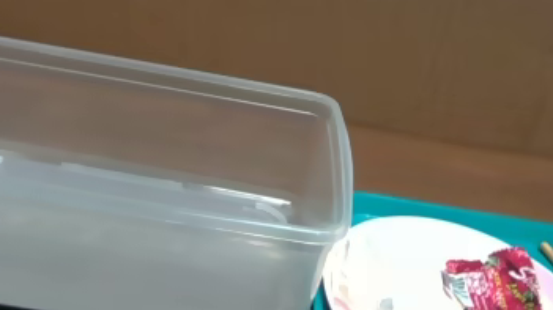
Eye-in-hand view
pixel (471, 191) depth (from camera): 52.6 centimeters
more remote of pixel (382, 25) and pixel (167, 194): Pixel (382, 25)
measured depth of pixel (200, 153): 42.1 centimeters
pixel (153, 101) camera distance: 40.3 centimeters
